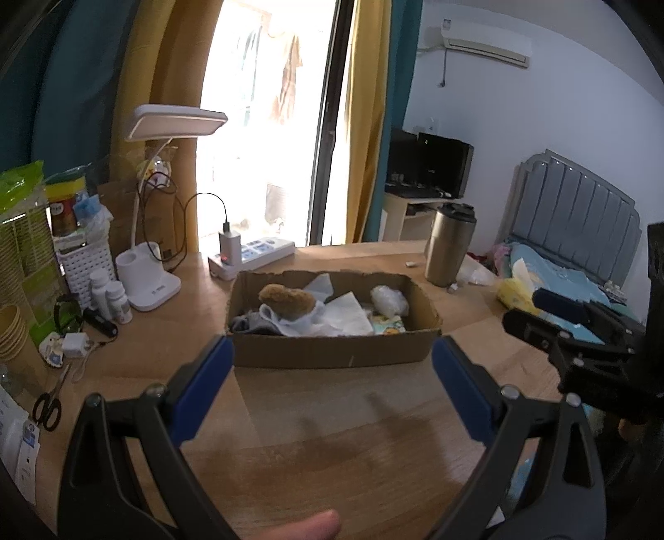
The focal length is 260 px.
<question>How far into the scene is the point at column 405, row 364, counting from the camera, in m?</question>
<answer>Approximately 0.319 m.</answer>
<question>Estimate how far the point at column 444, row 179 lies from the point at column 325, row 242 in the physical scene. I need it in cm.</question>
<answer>The distance is about 104.5 cm.</answer>
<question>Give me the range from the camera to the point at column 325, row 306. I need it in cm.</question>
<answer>Roughly 35.2 cm from the viewpoint.</answer>
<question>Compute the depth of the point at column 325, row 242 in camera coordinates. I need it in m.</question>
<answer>Maybe 1.580 m.</answer>
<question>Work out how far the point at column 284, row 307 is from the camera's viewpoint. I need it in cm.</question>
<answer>About 29.3 cm.</answer>
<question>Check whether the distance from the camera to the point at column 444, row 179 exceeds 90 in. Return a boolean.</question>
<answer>false</answer>
